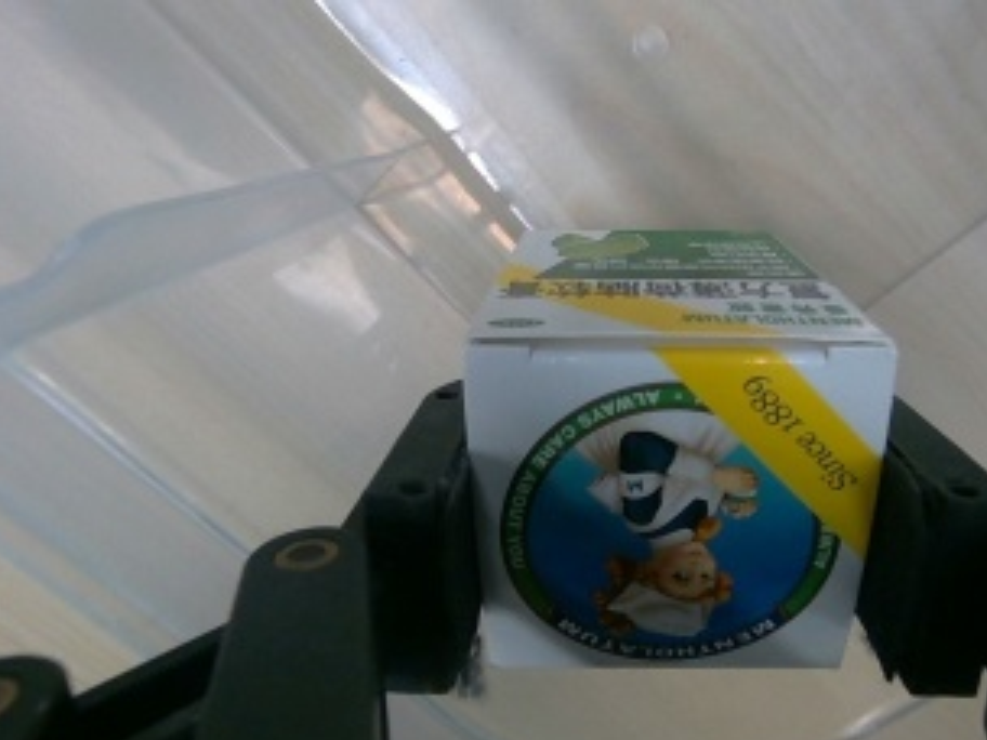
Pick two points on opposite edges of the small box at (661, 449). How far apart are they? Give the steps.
True size ≈ 4.3 cm
Edge pixels: (472, 449), (881, 449)
Apparent size = 881 - 472 = 409 px
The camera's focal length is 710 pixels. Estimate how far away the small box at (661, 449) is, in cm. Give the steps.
Depth = focal length × true size / apparent size = 710 × 4.3 / 409 = 7.5 cm
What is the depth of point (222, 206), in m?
0.15
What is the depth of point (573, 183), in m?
0.15
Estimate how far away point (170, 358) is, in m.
0.17
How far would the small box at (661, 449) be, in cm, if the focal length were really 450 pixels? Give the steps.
Depth = focal length × true size / apparent size = 450 × 4.3 / 409 = 4.7 cm
